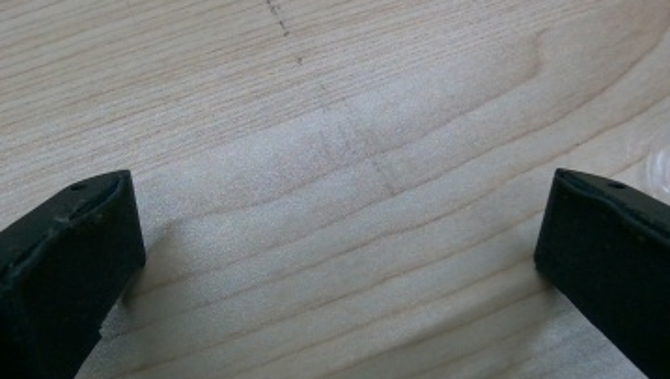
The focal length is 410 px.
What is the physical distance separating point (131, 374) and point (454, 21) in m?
0.130

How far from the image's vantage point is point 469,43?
125 mm

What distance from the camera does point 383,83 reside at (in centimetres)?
11.7

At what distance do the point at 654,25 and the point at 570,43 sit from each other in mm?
29

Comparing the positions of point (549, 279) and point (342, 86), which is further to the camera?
point (342, 86)

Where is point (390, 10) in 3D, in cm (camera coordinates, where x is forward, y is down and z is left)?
(12.8, -5.6, -1.7)

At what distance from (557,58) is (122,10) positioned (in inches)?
5.24

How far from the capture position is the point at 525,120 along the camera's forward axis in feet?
0.378

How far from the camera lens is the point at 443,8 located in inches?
5.12

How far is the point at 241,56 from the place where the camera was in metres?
0.118

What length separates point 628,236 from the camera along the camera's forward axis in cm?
6.8

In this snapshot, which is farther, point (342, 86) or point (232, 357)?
point (342, 86)

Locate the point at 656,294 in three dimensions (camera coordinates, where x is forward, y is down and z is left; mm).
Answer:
(64, 16, -49)

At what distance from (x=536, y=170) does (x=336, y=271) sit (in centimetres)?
5.9

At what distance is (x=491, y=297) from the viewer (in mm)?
95

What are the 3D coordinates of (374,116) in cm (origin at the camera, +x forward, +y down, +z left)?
(11.3, -2.0, -1.1)

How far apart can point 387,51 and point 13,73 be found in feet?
0.355

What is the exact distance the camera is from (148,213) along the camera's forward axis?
0.097 m

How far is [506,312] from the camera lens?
9.4 cm

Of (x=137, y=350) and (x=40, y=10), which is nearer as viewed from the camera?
(x=137, y=350)

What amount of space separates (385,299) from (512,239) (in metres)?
0.035
